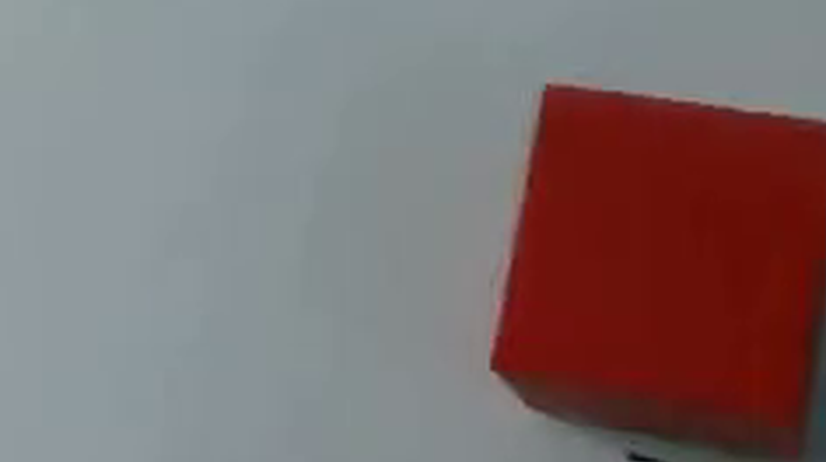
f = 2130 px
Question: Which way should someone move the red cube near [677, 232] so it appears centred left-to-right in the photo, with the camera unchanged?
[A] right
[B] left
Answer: [B]

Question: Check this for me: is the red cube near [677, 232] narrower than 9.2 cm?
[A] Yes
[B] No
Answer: [A]

